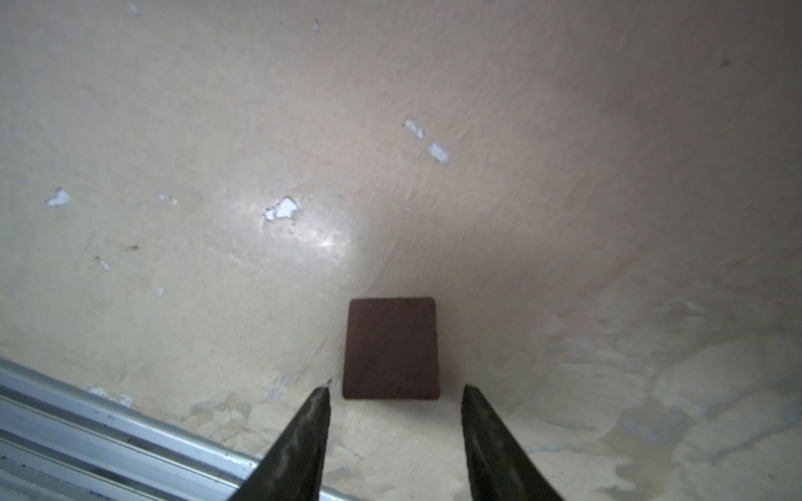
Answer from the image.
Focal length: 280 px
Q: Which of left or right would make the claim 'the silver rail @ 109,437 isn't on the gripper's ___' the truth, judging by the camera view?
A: right
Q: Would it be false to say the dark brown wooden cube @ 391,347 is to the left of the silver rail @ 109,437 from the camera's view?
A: yes
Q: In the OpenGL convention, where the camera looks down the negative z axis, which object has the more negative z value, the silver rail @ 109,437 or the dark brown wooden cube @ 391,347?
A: the silver rail
